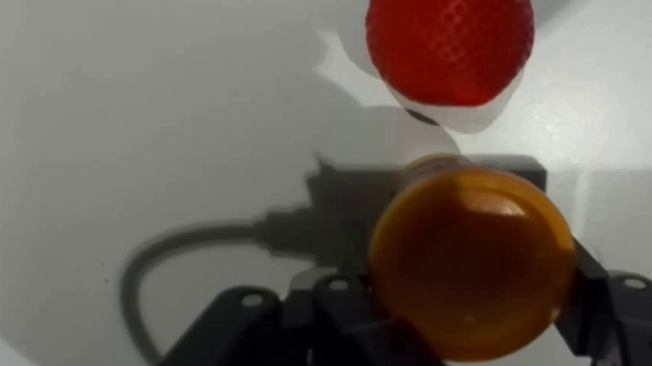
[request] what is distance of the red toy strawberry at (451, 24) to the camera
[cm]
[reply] 13.1 centimetres
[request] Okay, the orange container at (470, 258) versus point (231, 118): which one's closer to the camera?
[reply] the orange container at (470, 258)
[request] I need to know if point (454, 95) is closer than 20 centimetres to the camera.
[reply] yes
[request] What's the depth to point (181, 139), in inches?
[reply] 7.5 inches
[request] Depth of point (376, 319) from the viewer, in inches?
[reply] 4.4 inches
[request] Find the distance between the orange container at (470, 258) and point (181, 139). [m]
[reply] 0.105 metres
